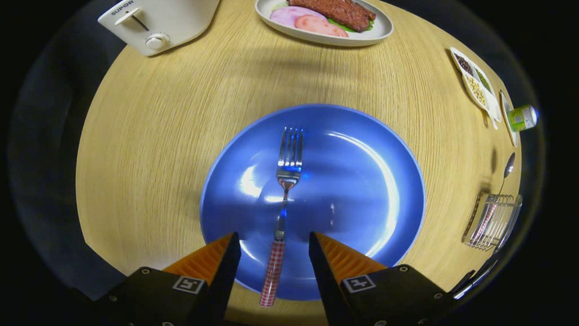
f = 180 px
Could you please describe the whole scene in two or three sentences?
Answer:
A robot gripper with black and orange fingers is over a light wooden table, where a fork with a patterned handle rests on a large blue plate. Around it are a white appliance with a knob, a pale dish of food, a small divided dish, a wire rack and a small green and white container.
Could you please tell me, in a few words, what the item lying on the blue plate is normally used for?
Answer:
Picking up and eating food
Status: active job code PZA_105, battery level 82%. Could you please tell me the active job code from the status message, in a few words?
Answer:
PZA_105
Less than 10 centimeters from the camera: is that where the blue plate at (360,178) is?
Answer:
no
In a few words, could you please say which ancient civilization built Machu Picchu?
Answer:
The Inca
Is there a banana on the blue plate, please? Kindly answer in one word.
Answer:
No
